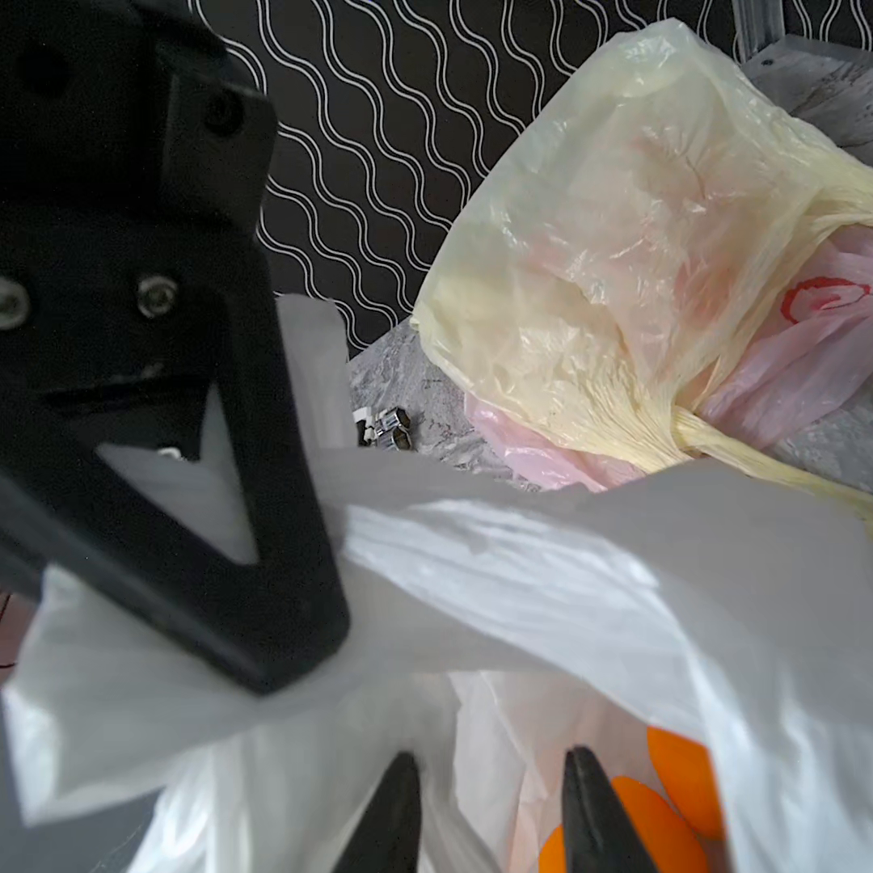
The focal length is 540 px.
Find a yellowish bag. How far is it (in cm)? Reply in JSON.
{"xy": [633, 237], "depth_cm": 41.6}
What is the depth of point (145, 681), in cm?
6.5
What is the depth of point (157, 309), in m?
0.092
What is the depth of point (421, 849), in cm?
7.2
